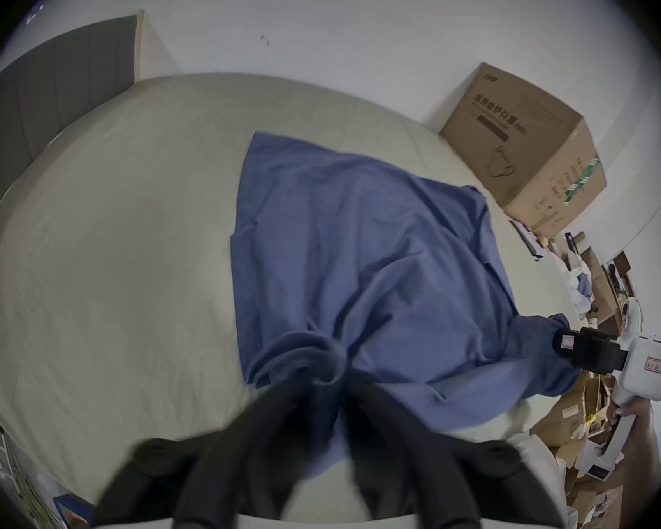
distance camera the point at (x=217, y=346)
15.0 centimetres
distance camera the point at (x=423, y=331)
20.6 centimetres
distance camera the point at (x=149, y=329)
13.6 centimetres
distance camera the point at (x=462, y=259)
29.0 centimetres
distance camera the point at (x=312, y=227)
23.5 centimetres
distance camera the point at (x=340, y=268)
21.6 centimetres
